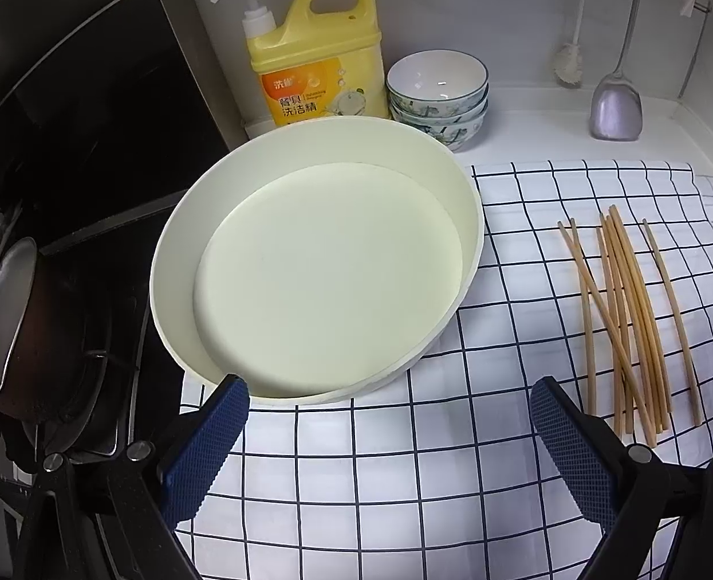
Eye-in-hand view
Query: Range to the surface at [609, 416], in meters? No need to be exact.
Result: Roughly 0.22 meters.
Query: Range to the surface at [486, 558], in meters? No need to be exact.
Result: Roughly 0.19 meters.
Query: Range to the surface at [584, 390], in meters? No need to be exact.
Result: Roughly 0.24 meters.
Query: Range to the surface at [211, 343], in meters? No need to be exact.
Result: Roughly 0.30 meters.
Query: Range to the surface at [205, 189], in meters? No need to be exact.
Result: Roughly 0.34 meters.
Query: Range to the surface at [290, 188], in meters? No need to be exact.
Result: Roughly 0.38 meters.
